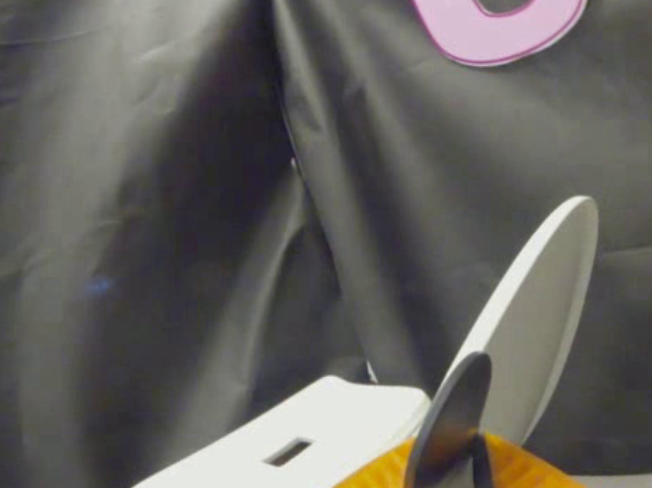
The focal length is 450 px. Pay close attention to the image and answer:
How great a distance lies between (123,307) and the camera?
0.477 meters

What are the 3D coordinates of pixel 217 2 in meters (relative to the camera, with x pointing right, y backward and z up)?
(-0.208, -0.622, 0.434)

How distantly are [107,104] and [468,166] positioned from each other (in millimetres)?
485

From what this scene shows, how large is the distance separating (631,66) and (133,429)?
2.421 ft

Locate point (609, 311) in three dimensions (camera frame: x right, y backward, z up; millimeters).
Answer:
(326, -453, -96)

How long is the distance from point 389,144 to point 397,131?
0.023 meters

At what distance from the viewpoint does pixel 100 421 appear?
436 mm

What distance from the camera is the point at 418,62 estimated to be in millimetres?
573

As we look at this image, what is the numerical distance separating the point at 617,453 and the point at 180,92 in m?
0.819

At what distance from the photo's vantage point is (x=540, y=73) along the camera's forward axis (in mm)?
459

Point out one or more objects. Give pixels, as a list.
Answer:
- white cistern (276,467)
- toilet lid (537,312)

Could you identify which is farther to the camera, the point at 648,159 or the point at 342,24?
the point at 342,24

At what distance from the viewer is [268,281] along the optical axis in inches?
22.39

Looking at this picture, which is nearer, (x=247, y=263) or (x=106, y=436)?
(x=106, y=436)

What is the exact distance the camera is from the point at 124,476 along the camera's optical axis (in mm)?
426

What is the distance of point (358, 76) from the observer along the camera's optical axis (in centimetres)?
62.2

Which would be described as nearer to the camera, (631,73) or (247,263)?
(631,73)

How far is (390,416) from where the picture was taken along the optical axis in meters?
0.397
